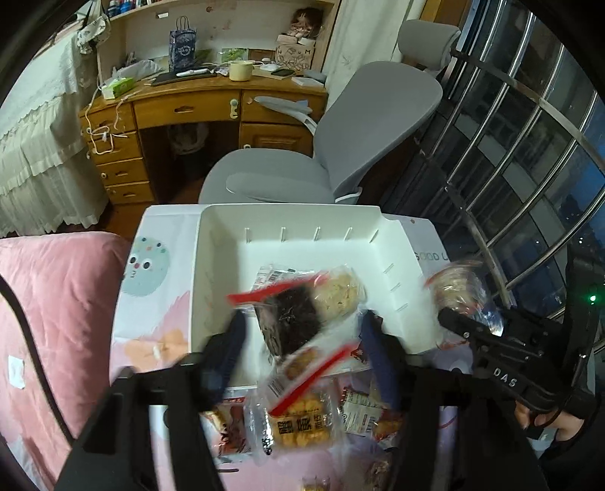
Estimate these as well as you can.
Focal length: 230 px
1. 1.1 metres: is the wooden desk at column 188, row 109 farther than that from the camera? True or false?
False
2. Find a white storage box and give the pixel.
column 222, row 241
